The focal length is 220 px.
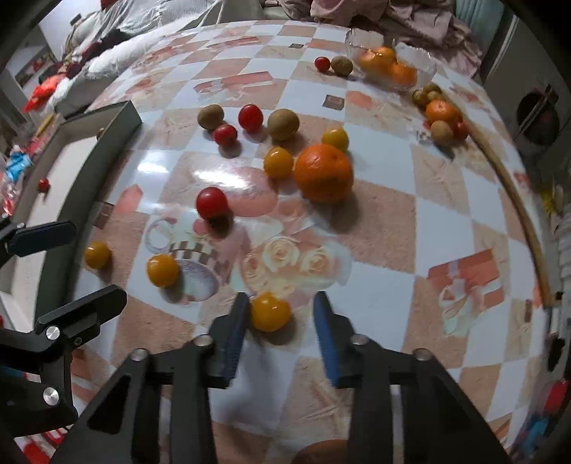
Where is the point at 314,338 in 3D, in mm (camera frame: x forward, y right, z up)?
(120, 20, -56)

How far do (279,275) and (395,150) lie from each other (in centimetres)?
14.7

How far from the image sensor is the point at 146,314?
0.126 metres

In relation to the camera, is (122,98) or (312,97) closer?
(312,97)

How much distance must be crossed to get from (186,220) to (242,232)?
4.3 cm

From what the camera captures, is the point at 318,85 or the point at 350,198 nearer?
the point at 350,198

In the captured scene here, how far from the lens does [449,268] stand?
0.128 meters

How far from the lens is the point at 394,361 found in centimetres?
6.7

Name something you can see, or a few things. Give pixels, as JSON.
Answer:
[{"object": "long wooden stick", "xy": [527, 221]}]

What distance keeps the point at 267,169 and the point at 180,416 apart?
142 millimetres

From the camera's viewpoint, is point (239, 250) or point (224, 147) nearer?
point (239, 250)

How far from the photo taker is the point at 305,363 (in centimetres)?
11.5

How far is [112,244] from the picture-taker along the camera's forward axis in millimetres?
143

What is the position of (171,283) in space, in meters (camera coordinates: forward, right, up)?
(0.125, -0.068, -0.025)

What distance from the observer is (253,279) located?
0.132 metres

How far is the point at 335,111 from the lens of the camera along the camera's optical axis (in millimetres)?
178

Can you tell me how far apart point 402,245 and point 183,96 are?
0.894ft

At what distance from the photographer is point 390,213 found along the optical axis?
143 millimetres
